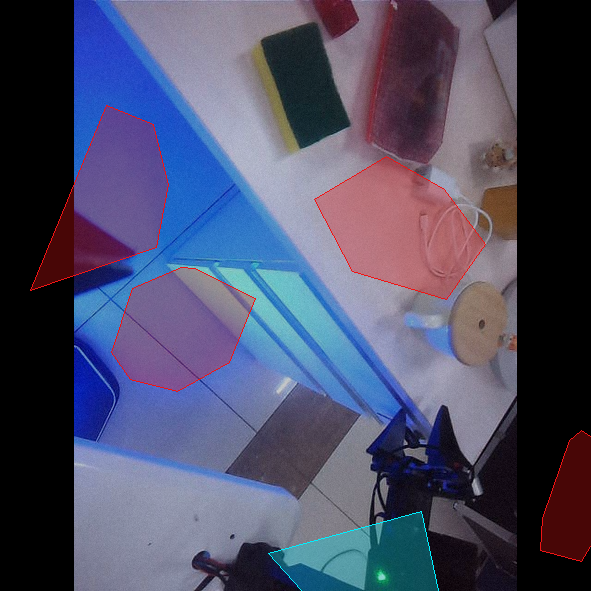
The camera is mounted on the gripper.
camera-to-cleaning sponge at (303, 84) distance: 410 mm
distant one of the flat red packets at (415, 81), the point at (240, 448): the point at (240, 448)
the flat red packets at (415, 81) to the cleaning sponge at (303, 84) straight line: 153 mm
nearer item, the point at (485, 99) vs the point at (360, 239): the point at (360, 239)
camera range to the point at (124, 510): 409 mm
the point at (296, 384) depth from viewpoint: 1472 mm
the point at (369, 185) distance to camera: 504 mm
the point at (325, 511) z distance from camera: 1635 mm
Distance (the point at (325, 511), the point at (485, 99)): 1518 mm
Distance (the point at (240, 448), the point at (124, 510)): 1002 mm
